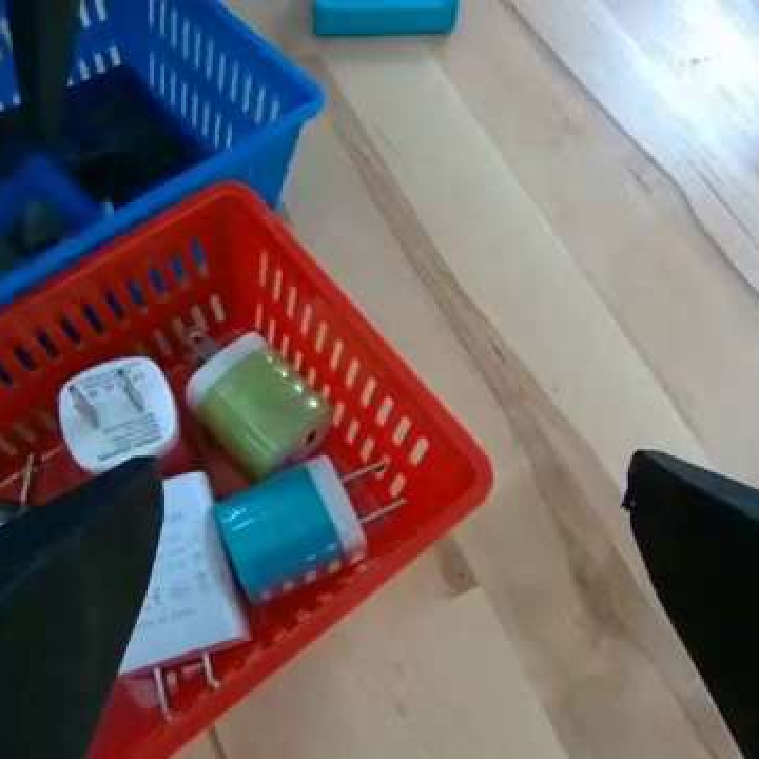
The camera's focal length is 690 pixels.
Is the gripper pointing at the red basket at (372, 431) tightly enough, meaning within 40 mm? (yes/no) yes
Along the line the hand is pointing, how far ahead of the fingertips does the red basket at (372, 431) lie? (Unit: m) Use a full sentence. In the pointing direction, the distance still to close between the jaws and the red basket at (372, 431) is 0.08 m.
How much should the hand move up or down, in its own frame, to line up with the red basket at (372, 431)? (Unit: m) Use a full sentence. The gripper's vertical error to the red basket at (372, 431), expressed in its own frame, is 0.03 m down.
